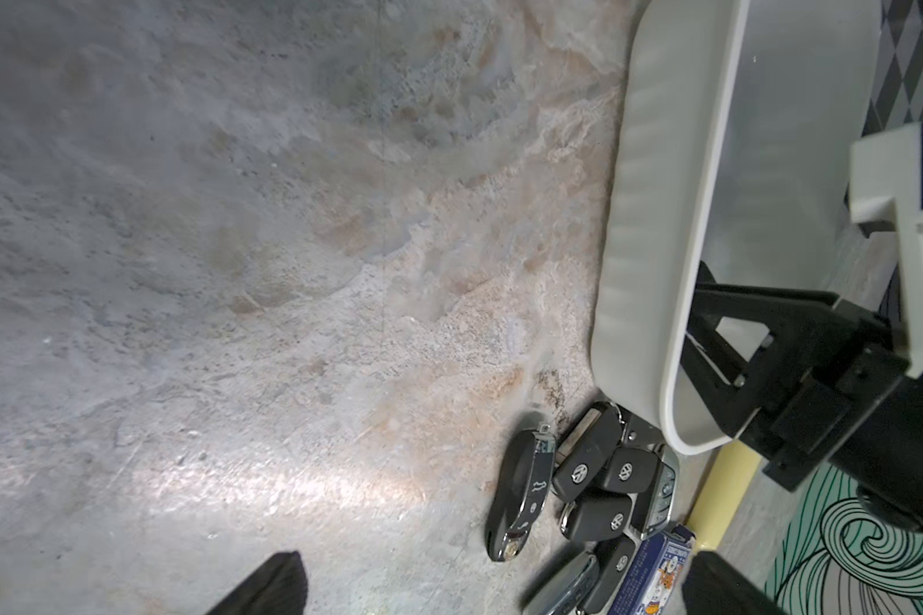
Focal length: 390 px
1. How wide is the small black chrome-rimmed car key seen at (531, 451) where the fingers would close on it?
2.9 centimeters
2. Is the glossy black car key seen at (593, 519) or is the box the farther one from the camera?
the box
3. From end to end, how long is the small black chrome-rimmed car key seen at (531, 451)?
7.7 centimeters
